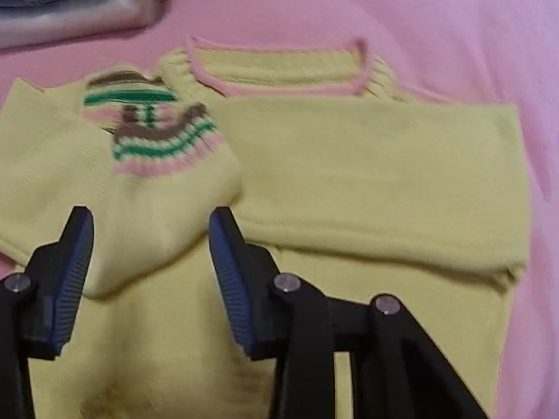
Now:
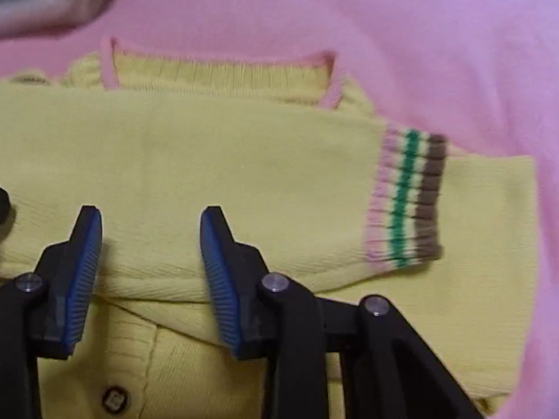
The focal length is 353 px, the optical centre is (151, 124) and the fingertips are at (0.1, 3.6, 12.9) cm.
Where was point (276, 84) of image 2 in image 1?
[326, 66]
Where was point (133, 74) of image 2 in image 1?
[216, 65]
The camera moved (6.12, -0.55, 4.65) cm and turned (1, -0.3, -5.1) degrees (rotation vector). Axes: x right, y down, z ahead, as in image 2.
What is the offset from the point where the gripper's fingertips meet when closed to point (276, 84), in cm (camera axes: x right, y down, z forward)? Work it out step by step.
Same point in image 1: (326, 66)
Lens distortion: too large to triangulate
Estimated depth: about 17.4 cm
Right of the camera: about 6.5 cm
Down from the camera: about -2.1 cm
From the fingertips = (right, down, depth) - fingertips = (6.5, -2.1, 17.4) - (0.1, 3.6, 12.9) = (6.4, -5.7, 4.5) cm
Between the fingers? no
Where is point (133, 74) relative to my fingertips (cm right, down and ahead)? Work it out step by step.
Same point in image 1: (216, 65)
Lens distortion: small
Without the rotation = (216, 65) rotated by (-1, 0.3, 5.1) degrees = (222, 77)
Shift in x = 222 - 133 = 89 px
Pixels from centre = 222 - 151 = 71 px
Depth = (focal length * move right - pixels from centre * move ahead) / shift = (353 * 6.12 - 71 * 4.65) / 89 = (2160.36 - 330.15) / 89 = 1830.21 / 89 = 20.6 cm
Right of the camera = (x - centre x) * depth / focal length = (133 - 151) * 20.6 / 353 = -1.1 cm
Down from the camera = (y - centre y) * depth / focal length = (74 - 124) * 20.6 / 353 = -2.9 cm
From the fingertips = (right, down, depth) - fingertips = (-1.1, -2.9, 20.6) - (0.1, 3.6, 12.9) = (-1.2, -6.5, 7.7) cm
Between the fingers? no
